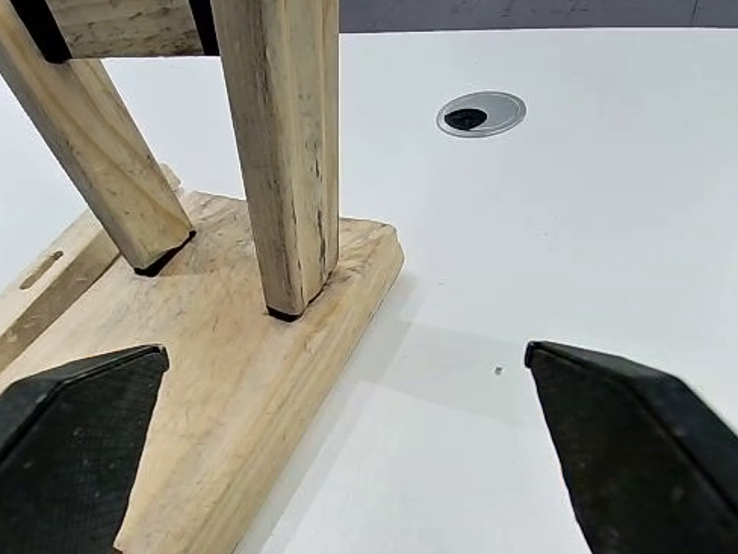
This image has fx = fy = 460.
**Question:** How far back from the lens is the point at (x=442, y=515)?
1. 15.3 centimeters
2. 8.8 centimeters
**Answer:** 1.

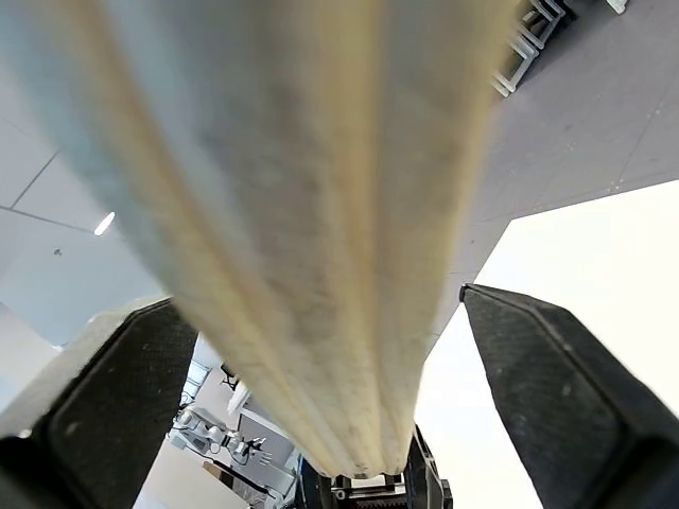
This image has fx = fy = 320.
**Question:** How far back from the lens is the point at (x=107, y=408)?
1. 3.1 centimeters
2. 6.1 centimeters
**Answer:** 2.

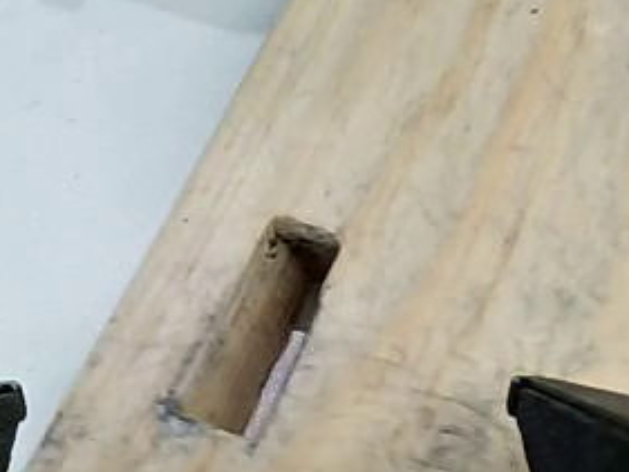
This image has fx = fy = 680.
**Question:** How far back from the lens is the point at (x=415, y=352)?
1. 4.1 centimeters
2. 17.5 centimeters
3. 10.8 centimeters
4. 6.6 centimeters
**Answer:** 3.

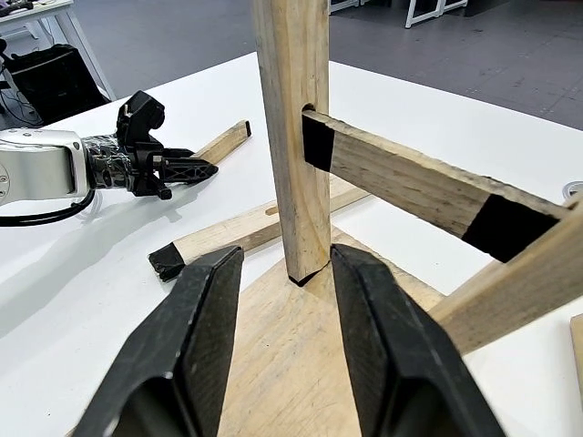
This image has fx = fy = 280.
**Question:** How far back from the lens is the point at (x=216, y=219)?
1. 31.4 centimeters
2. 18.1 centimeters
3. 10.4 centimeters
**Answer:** 1.

